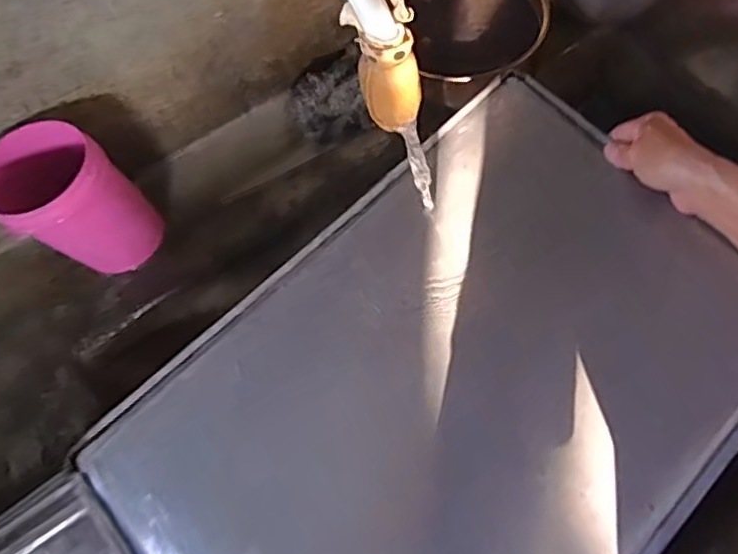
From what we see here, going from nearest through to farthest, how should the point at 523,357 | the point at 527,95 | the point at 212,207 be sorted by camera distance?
the point at 523,357 < the point at 527,95 < the point at 212,207

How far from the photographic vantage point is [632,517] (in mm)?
430

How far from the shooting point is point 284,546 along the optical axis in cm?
49.0

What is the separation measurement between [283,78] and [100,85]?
173 mm

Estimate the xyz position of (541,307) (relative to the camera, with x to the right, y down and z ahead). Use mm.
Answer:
(127, 22, 474)

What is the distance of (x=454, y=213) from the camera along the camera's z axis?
52.1 cm

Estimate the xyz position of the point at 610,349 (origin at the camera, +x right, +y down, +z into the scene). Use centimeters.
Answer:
(17.2, 5.2, 45.5)

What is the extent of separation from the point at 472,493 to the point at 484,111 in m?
0.30

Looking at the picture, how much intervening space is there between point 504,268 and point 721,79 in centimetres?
36.4

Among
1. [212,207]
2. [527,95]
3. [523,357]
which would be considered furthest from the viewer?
[212,207]

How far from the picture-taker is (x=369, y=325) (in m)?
0.51

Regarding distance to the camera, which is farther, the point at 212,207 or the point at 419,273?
the point at 212,207

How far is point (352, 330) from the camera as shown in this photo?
0.52m

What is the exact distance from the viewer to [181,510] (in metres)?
0.51

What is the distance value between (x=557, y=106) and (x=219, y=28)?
322 millimetres

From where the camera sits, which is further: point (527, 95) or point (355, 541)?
point (527, 95)

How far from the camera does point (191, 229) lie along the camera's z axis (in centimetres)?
70.2

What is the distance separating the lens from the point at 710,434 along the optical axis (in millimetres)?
428

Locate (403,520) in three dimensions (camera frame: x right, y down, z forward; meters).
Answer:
(0.029, 0.156, 0.474)

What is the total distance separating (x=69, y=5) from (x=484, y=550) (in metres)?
0.49

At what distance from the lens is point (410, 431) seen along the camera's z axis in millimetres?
487

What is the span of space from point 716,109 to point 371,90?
1.446 ft

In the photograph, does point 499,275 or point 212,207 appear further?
point 212,207
